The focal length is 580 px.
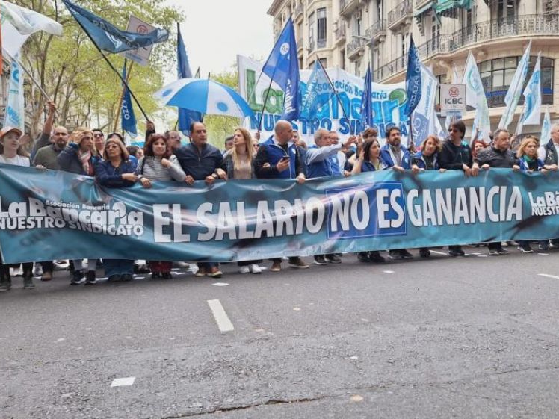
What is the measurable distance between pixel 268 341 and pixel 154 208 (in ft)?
12.0

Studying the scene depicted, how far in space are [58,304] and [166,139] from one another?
9.46 ft

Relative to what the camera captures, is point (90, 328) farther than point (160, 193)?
No

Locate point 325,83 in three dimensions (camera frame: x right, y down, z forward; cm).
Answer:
(101, -278, 1277)

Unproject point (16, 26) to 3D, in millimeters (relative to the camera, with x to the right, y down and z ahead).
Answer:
(-3889, -2712, 8708)

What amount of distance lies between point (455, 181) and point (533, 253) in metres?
1.67

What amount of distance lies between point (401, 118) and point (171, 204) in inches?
364

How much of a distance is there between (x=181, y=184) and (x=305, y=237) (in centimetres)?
181

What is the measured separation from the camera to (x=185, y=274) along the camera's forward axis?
25.3 feet

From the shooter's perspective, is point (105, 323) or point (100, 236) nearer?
point (105, 323)

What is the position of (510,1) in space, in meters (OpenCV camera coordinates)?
(11.73, -10.61, 29.21)

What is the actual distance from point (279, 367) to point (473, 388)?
115 cm

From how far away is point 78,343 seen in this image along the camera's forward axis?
4.32 m

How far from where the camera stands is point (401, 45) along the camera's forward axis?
38.6 m

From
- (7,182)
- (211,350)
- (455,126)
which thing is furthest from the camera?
(455,126)

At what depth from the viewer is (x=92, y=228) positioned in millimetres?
7043

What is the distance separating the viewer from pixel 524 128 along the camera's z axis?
28.8 meters

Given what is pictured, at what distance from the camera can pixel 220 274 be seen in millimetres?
7317

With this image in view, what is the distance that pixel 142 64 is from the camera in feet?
29.8

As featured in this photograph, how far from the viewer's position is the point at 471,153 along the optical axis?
31.1 ft

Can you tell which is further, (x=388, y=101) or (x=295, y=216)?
(x=388, y=101)

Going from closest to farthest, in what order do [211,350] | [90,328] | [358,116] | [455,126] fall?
[211,350], [90,328], [455,126], [358,116]

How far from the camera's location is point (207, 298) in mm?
5867
